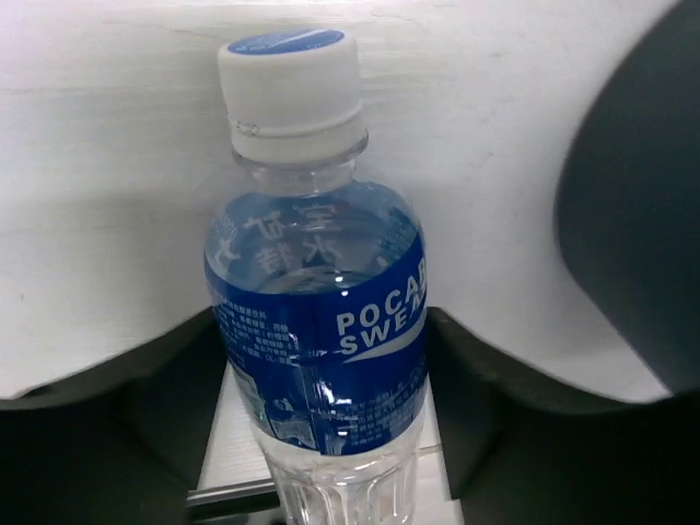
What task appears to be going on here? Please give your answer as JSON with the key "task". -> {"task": "grasping or holding a drink bottle with a gripper"}
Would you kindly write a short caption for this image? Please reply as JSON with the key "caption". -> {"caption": "A clear plastic drink bottle with a blue label and white cap between two dark gripper fingers"}
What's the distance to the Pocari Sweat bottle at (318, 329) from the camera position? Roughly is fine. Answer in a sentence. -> Its depth is about 11 centimetres.
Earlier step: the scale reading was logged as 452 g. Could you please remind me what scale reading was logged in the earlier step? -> 452 g
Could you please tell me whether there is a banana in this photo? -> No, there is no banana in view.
